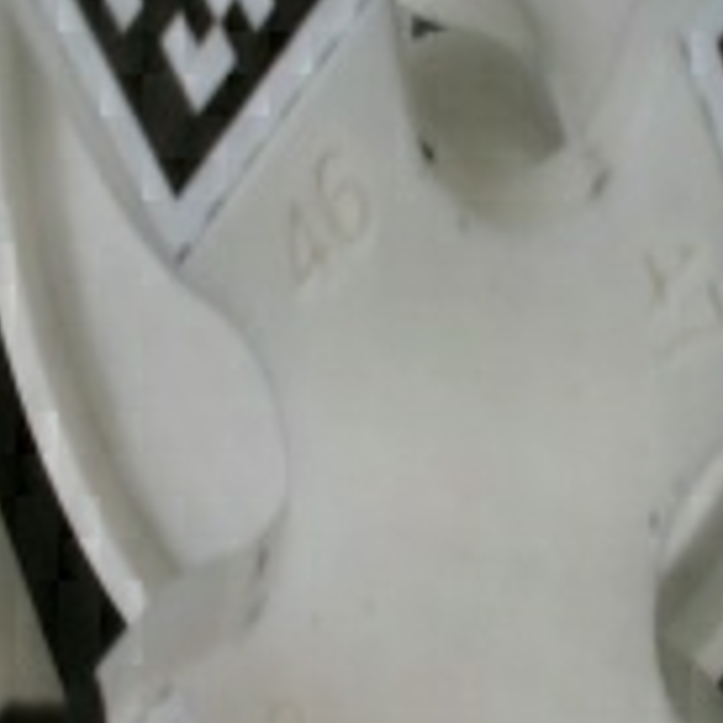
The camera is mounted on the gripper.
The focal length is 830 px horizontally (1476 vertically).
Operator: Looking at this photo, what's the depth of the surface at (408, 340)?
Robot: About 8.5cm.
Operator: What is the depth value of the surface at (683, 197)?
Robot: About 8.0cm.
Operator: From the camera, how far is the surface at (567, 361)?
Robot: About 8.4cm.
